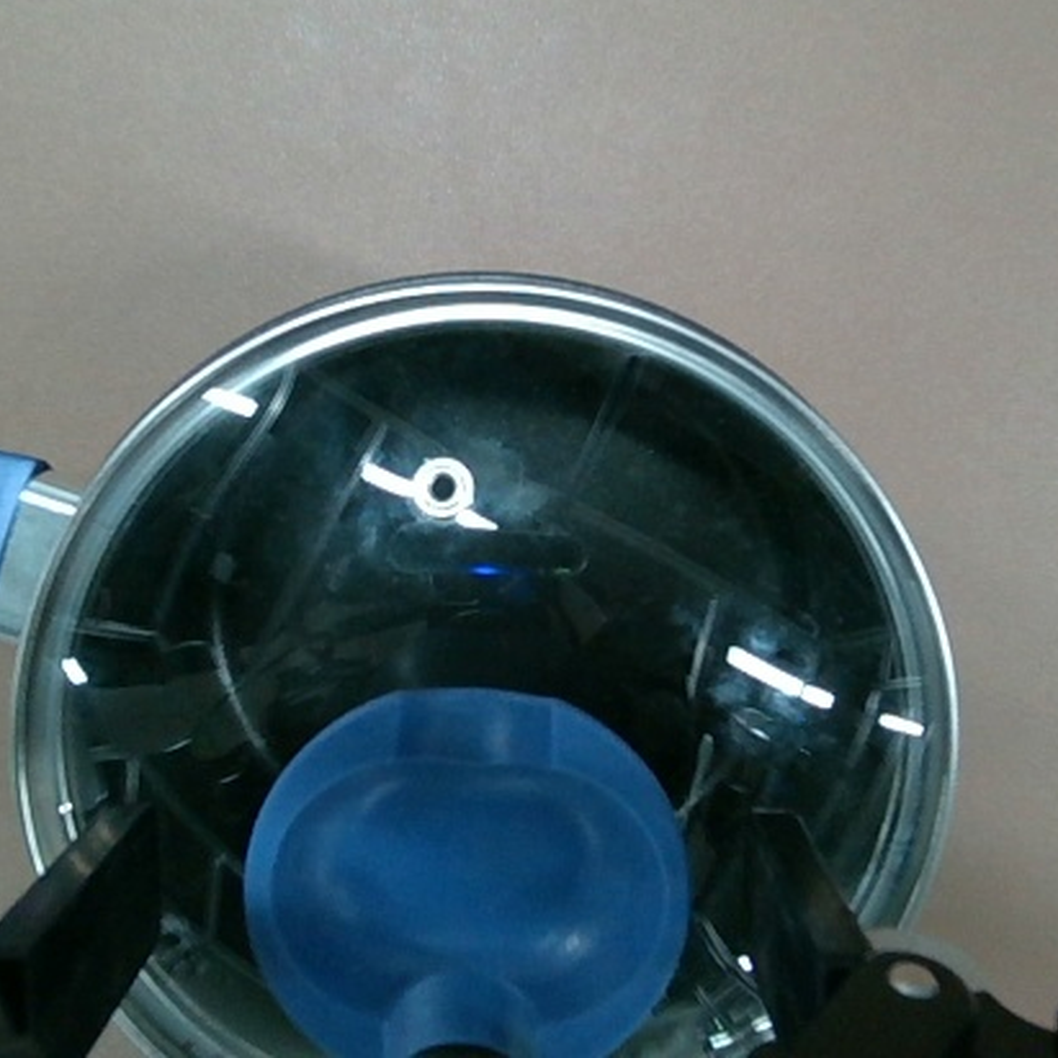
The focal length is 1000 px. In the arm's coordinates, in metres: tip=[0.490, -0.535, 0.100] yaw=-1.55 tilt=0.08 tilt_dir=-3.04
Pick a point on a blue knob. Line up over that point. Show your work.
Blue knob: pixel (464, 879)
Where the gripper would land: (455, 828)
Gap right in the picture ≈ 0.003 m
Gap up in the picture ≈ 0.011 m, ignoring height (the point only appears below the landing spot because of the viewpoint)
Picture right, in the arm's axes = (cos(yaw), sin(yaw)) = (cos(-1.55), sin(-1.55)) = (0.021, -1.000)
Picture up, in the arm's axes = (-sin(yaw), cos(yaw)) = (1.000, 0.021)
Move = gap right * picture right + gap up * picture up = 0.003 * (0.021, -1.000) + 0.011 * (1.000, 0.021) = (0.011, -0.003) m
Goal = tip + move = (0.490, -0.535) + (0.011, -0.003) = (0.501, -0.538) m
Distance to move = sqrt(0.011^2 + (-0.003)^2) = 0.011 m
Lined up already (within 0.02 m)? 0.011 < 0.02, so yes
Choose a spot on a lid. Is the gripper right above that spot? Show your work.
Lid: pixel (487, 598)
Where the gripper would land: (455, 828)
Gap right in the picture ≈ 0.006 m
Gap up in the picture ≈ 0.036 m
Picture right, in the arm's axes = (cos(yaw), sin(yaw)) = (cos(-1.55), sin(-1.55)) = (0.021, -1.000)
Picture up, in the arm's axes = (-sin(yaw), cos(yaw)) = (1.000, 0.021)
Move = gap right * picture right + gap up * picture up = 0.006 * (0.021, -1.000) + 0.036 * (1.000, 0.021) = (0.036, -0.005) m
Goal = tip + move = (0.490, -0.535) + (0.036, -0.005) = (0.526, -0.540) m
Distance to move = sqrt(0.036^2 + (-0.005)^2) = 0.036 m
Lined up (within 0.02 m)? 0.036 >= 0.02, so no
